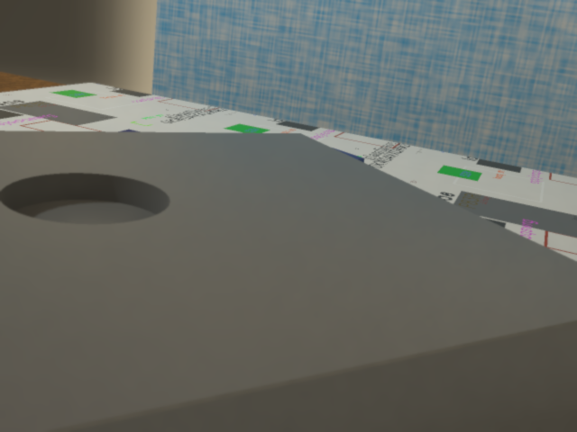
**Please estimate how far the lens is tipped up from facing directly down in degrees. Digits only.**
72

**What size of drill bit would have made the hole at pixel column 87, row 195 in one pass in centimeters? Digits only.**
4.8

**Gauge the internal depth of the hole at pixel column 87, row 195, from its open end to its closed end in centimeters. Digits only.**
0.9

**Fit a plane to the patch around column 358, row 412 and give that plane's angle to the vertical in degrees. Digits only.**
0

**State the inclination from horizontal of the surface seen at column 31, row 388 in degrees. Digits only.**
0

